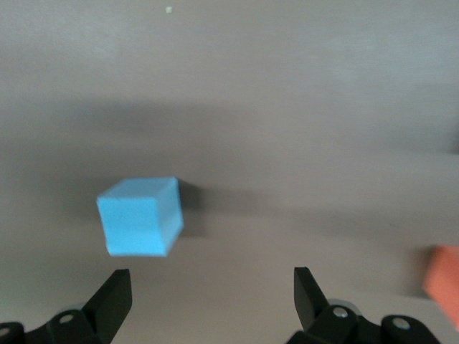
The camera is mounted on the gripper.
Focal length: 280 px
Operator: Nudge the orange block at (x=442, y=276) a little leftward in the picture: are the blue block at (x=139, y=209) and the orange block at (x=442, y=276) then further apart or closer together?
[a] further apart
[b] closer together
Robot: b
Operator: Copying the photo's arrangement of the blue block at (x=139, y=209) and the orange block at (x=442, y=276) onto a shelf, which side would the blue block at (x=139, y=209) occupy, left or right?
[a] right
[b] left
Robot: b
